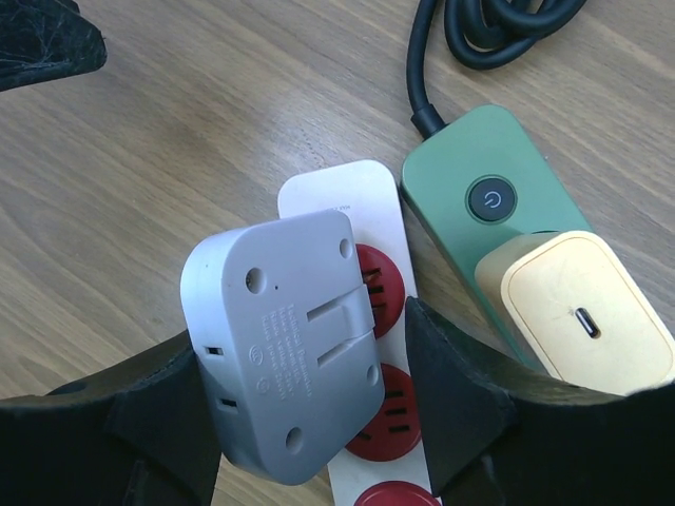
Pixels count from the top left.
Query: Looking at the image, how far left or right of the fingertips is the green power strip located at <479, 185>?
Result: Right: 54 mm.
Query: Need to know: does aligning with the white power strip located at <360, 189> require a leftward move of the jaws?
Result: No.
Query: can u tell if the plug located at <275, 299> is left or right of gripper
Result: Left.
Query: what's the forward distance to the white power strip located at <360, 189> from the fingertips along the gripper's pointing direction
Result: 37 mm.
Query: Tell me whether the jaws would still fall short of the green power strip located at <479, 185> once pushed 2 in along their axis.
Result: No.
